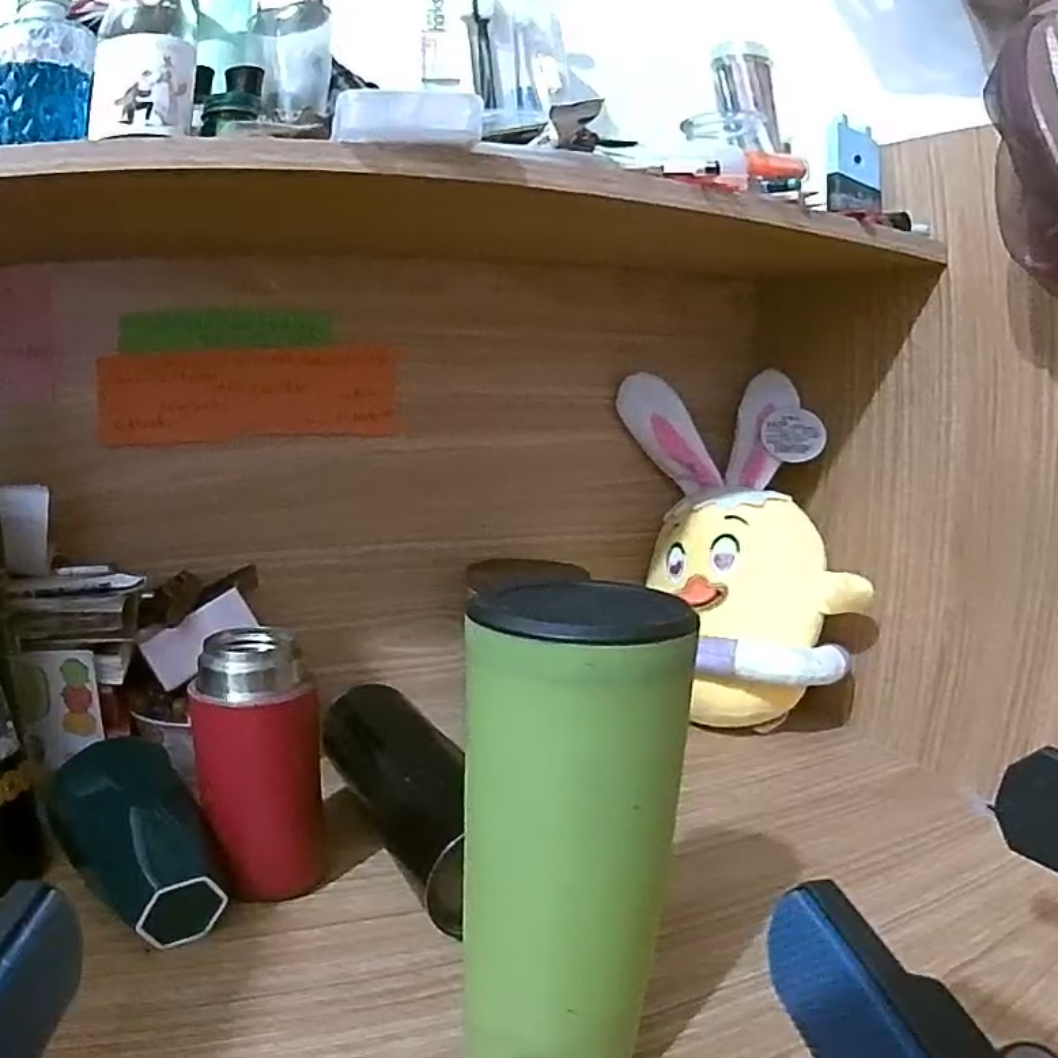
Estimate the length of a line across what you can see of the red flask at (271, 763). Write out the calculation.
Actual span ≈ 6.0 cm
Endpoints: (193, 770), (321, 759)
Apparent span = √((321 - 193)² + (770 - 759)²) = 128 px
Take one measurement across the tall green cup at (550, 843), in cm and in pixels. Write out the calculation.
Actual span ≈ 6.0 cm
Endpoints: (464, 843), (672, 845)
Apparent span = √((672 - 464)² + (845 - 843)²) = 208 px
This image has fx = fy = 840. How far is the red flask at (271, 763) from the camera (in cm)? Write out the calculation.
Distance = focal length · actual span / apparent span = 840 · 6.0 / 128 = 39.4 cm
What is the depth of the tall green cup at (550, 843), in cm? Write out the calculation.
Distance = focal length · actual span / apparent span = 840 · 6.0 / 208 = 24.2 cm
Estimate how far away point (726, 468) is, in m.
0.669
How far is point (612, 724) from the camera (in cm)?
20.8
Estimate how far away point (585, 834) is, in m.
0.219
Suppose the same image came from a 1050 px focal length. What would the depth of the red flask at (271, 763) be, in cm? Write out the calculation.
Distance = focal length · actual span / apparent span = 1050 · 6.0 / 128 = 49.2 cm
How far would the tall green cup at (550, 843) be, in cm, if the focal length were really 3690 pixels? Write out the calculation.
Distance = focal length · actual span / apparent span = 3690 · 6.0 / 208 = 106.4 cm
